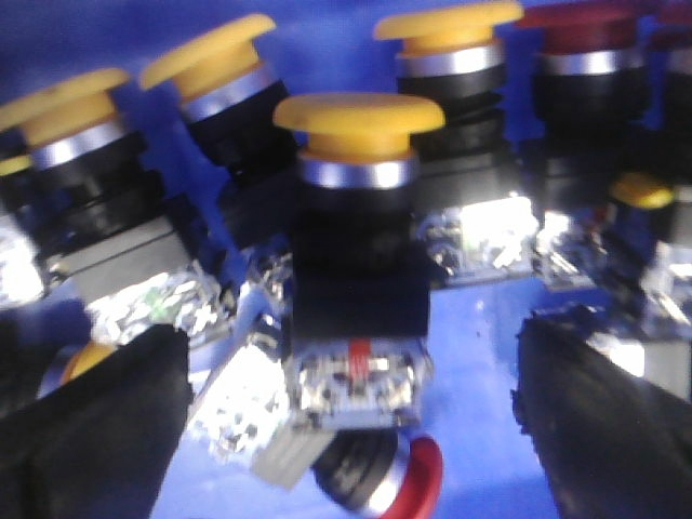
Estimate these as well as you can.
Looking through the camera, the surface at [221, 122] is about five inches away.
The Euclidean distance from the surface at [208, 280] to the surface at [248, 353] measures one inch.
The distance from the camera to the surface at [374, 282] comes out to five inches.
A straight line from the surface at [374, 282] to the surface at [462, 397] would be four inches long.
